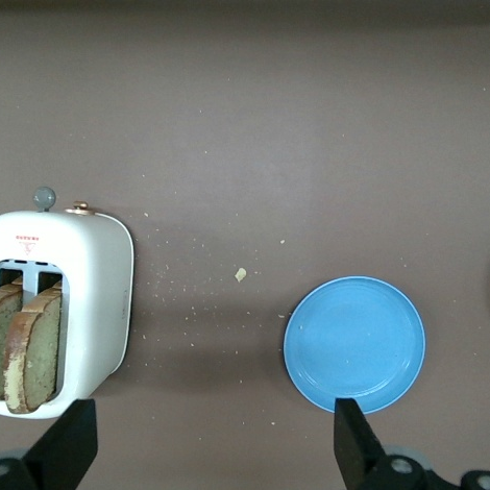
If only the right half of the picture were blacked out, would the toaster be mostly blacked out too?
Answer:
No
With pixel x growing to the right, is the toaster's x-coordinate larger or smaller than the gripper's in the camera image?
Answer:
Smaller
